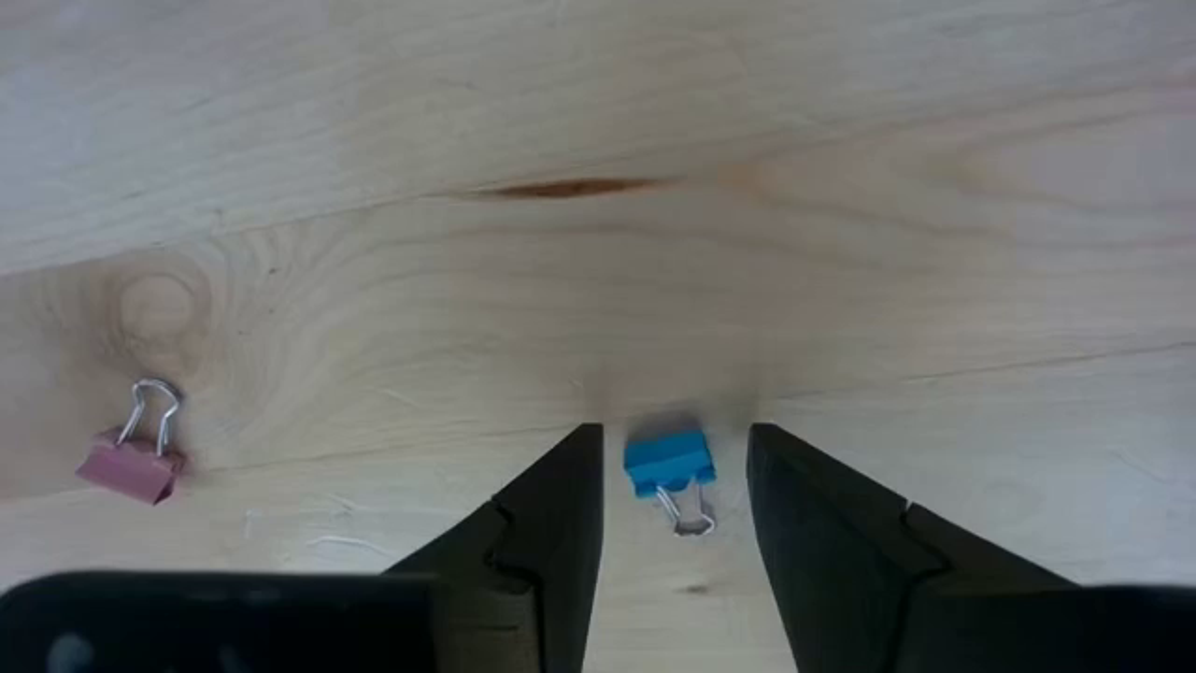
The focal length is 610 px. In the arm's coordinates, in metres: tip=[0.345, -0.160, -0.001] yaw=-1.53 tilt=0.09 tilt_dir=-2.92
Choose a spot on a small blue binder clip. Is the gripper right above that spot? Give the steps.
Small blue binder clip: pixel (666, 460)
Where the gripper would land: (657, 435)
Error right in the image ≈ 0.002 m
Error up in the image ≈ -0.003 m
Image right, in the arm's axes = (cos(yaw), sin(yaw)) = (cos(-1.53), sin(-1.53)) = (0.041, -0.999)
Image up, in the arm's axes = (-sin(yaw), cos(yaw)) = (0.999, 0.041)
Move = error right × image right + error up × image up = 0.002 × (0.041, -0.999) + (-0.003) × (0.999, 0.041) = (-0.003, -0.002) m
Goal = tip + move = (0.345, -0.160) + (-0.003, -0.002) = (0.342, -0.162) m
Distance to move = √((-0.003)² + (-0.002)²) = 0.004 m
Lined up (within 0.02 m)? 0.004 < 0.02, so yes
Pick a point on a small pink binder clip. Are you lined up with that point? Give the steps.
Small pink binder clip: pixel (131, 466)
Where the gripper would land: (657, 435)
Error right in the image ≈ -0.103 m
Error up in the image ≈ -0.008 m
Image right, in the arm's axes = (cos(yaw), sin(yaw)) = (cos(-1.53), sin(-1.53)) = (0.041, -0.999)
Image up, in the arm's axes = (-sin(yaw), cos(yaw)) = (0.999, 0.041)
Move = error right × image right + error up × image up = -0.103 × (0.041, -0.999) + (-0.008) × (0.999, 0.041) = (-0.012, 0.103) m
Goal = tip + move = (0.345, -0.160) + (-0.012, 0.103) = (0.333, -0.057) m
Distance to move = √((-0.012)² + 0.103²) = 0.104 m
Lined up (within 0.02 m)? 0.104 ≥ 0.02, so no
